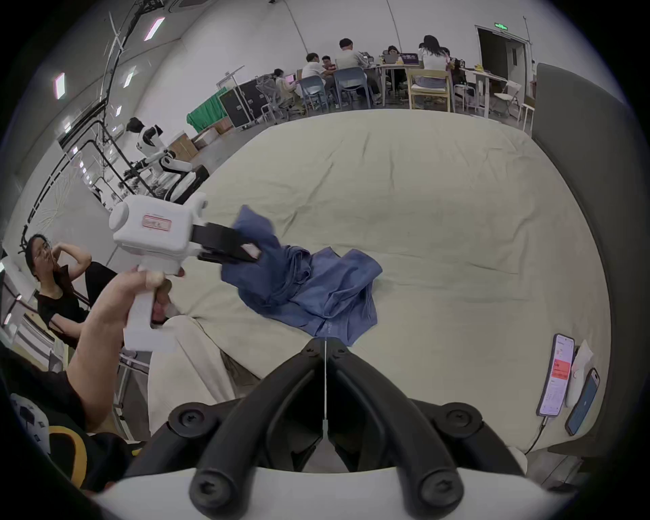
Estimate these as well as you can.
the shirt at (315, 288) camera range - 37.4cm
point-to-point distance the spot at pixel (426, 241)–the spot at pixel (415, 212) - 9.2cm
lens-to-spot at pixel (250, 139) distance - 336.3cm
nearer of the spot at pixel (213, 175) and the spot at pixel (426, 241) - the spot at pixel (426, 241)
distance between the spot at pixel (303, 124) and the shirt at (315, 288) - 126.4cm
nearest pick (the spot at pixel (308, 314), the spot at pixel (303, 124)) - the spot at pixel (308, 314)
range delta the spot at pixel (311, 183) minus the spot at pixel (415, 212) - 19.0cm
